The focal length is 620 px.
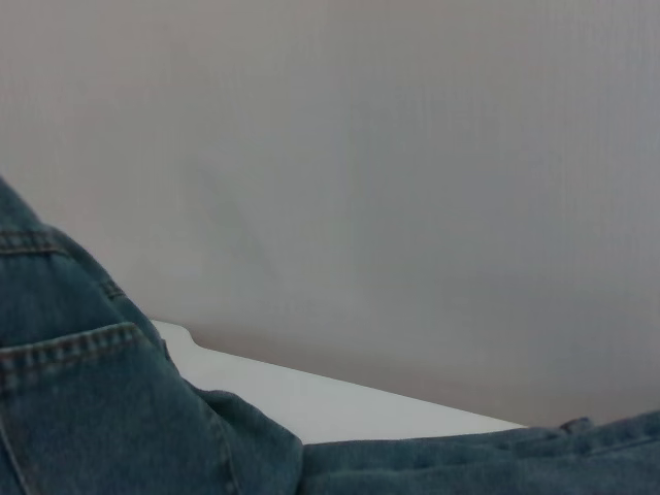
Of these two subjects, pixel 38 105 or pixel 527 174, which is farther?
pixel 38 105

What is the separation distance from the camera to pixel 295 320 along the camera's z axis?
0.493 metres

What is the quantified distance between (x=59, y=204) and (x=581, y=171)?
0.469m

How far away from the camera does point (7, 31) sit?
20.95 inches

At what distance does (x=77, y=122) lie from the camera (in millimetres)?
533

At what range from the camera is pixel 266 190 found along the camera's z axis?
0.458 meters

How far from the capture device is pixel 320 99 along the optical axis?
1.328ft

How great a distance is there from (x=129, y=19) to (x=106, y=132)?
0.101m

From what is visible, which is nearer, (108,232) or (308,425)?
(308,425)

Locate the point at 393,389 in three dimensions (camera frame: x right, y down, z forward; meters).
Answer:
(0.042, 0.104, 0.464)

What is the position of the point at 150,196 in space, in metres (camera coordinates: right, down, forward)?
(-0.157, -0.044, 0.525)

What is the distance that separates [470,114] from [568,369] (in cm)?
16.6

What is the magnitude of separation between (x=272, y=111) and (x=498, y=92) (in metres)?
0.157

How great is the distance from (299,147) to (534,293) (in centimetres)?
18.1

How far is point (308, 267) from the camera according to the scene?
46.4 cm

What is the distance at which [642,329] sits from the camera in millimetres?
351

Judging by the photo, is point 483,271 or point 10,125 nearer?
point 483,271

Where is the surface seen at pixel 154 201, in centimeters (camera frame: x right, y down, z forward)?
(-15.3, -4.0, 52.5)

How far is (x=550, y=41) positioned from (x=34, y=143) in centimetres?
46.1

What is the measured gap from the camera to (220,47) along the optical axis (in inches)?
16.92

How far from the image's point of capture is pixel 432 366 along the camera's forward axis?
17.23 inches
